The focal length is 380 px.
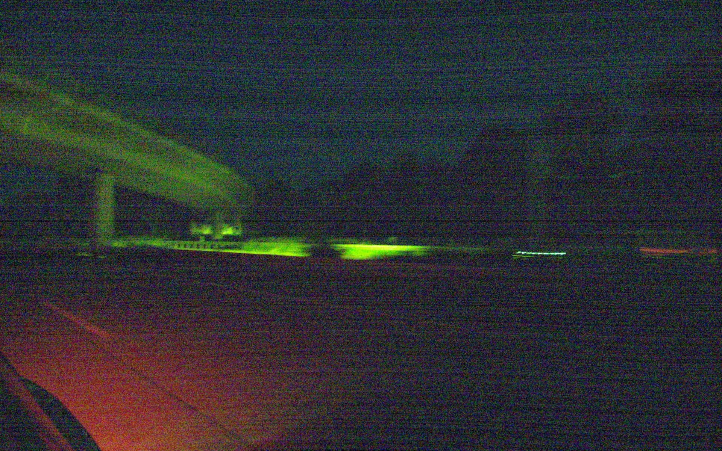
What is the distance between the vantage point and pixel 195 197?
3739cm

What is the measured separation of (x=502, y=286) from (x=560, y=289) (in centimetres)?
90

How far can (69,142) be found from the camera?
18.3m

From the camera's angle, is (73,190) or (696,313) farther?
(73,190)

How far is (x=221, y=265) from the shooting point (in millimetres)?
12672

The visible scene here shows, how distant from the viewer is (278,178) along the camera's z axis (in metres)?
73.3

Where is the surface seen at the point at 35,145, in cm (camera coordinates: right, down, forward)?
(-1524, -365, 1790)

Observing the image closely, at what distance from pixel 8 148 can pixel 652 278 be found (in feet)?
81.7

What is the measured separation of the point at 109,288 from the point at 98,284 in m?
1.18

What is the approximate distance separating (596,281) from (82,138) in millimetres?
22500

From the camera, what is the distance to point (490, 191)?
6035 centimetres

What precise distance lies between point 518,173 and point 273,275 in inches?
1736

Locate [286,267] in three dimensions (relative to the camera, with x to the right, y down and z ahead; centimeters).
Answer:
(-183, 112, 998)

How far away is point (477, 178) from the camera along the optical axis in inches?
2437

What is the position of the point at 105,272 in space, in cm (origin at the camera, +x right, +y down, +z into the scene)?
(-913, 170, 1368)

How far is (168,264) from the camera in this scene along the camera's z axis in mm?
13742

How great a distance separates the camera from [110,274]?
1305cm

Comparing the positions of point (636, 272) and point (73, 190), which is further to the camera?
point (73, 190)

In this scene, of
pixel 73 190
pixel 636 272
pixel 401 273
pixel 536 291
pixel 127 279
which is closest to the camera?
pixel 636 272

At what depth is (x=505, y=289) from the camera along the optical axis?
21.1 ft

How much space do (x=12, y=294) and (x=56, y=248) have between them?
21.1 meters

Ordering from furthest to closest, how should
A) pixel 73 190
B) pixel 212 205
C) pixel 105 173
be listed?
pixel 73 190 → pixel 212 205 → pixel 105 173

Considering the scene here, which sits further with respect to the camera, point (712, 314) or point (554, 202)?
point (554, 202)
